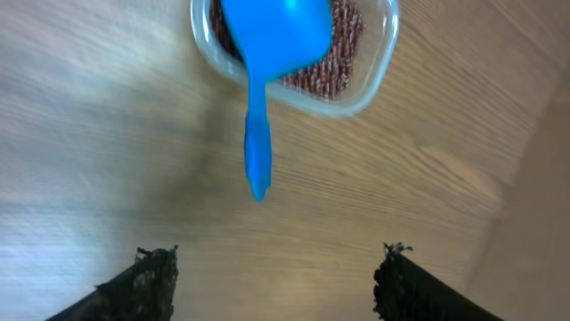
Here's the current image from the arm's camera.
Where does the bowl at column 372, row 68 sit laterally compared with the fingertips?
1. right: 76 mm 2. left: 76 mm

1. right: 76 mm

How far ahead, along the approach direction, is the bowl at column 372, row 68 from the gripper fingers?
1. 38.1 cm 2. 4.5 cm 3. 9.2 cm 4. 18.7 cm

4. 18.7 cm

